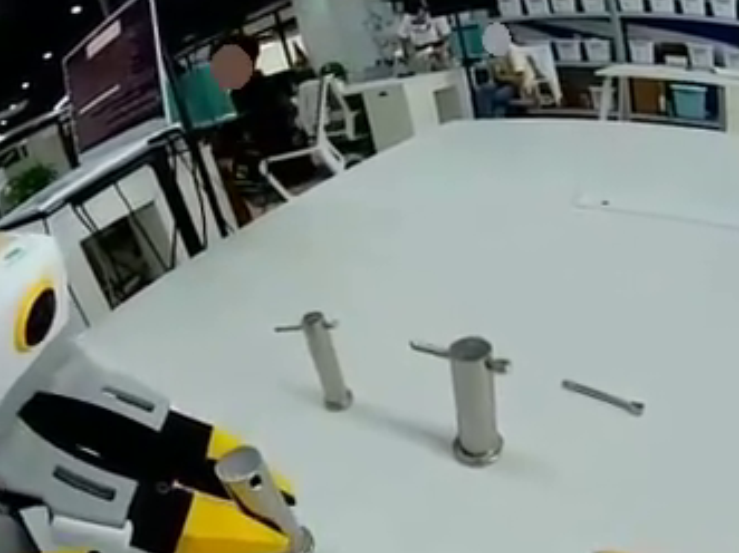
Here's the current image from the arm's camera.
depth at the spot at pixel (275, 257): 543 mm
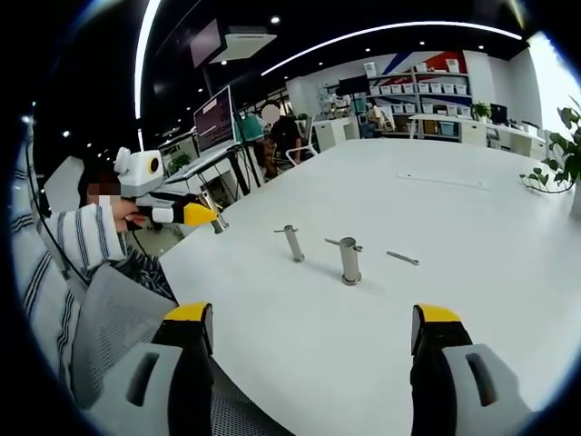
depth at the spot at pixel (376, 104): 4087 mm
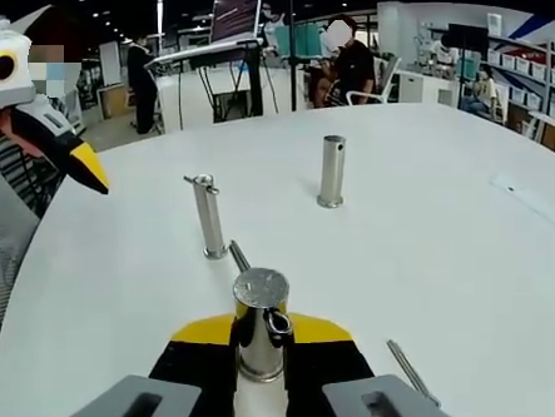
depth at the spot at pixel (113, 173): 338 mm
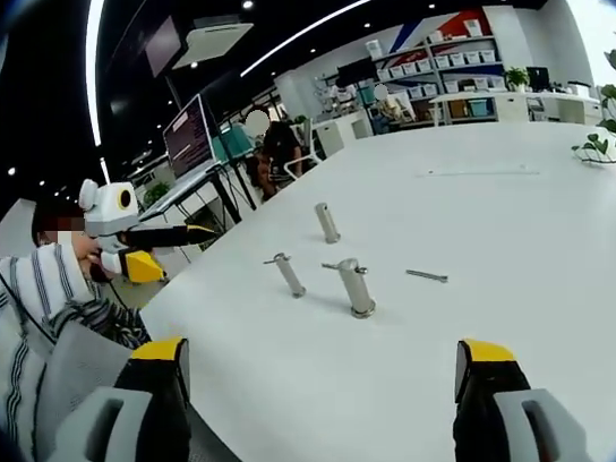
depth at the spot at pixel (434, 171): 477 mm
